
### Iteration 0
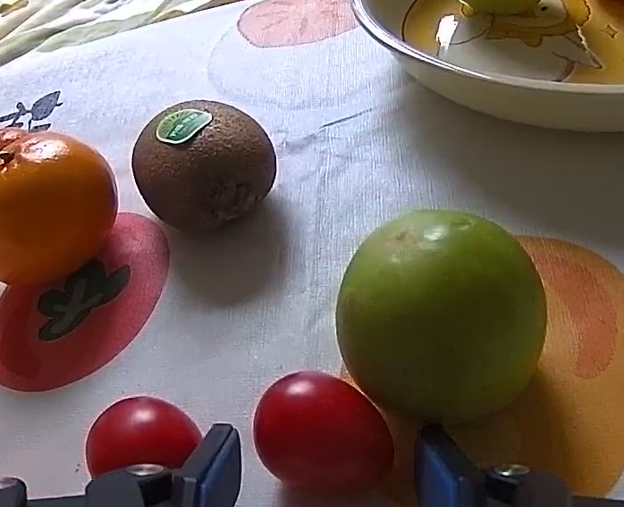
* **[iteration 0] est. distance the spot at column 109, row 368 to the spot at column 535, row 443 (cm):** 14
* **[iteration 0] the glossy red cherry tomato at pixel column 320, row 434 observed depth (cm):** 15

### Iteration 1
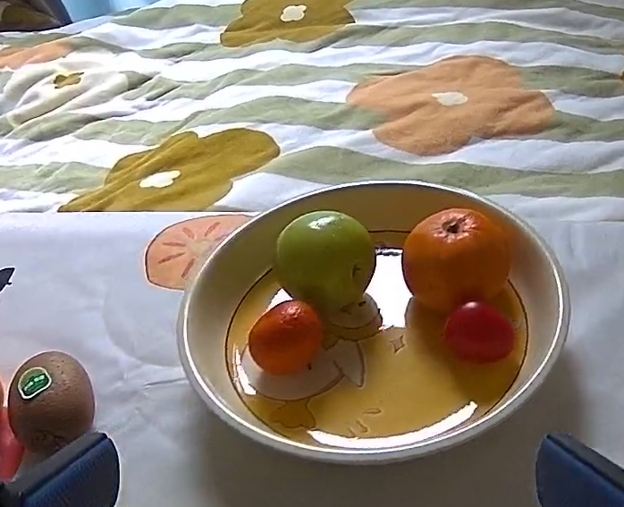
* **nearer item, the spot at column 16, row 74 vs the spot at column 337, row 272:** spot at column 337, row 272
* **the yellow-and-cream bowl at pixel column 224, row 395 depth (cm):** 32

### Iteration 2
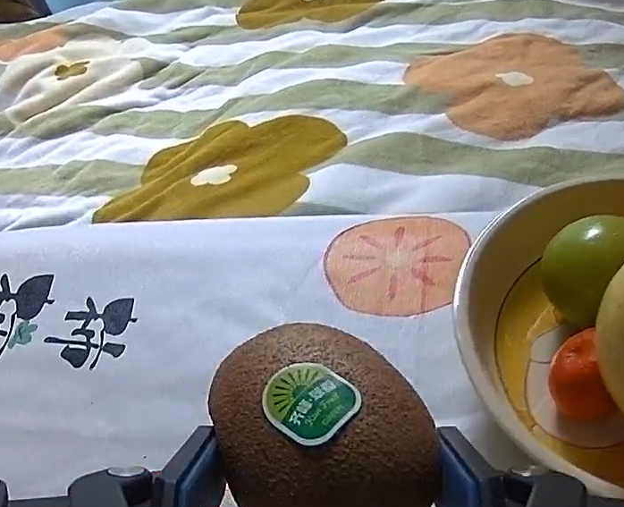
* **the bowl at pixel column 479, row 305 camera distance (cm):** 29
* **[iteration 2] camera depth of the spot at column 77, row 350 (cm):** 35
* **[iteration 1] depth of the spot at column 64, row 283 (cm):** 44
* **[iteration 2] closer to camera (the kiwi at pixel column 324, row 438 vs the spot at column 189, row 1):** kiwi at pixel column 324, row 438
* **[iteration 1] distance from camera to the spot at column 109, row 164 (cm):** 96
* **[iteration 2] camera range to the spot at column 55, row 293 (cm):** 38
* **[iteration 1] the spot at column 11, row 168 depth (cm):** 101
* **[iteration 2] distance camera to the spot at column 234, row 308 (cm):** 35
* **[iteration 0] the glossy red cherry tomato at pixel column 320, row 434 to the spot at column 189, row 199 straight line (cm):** 11
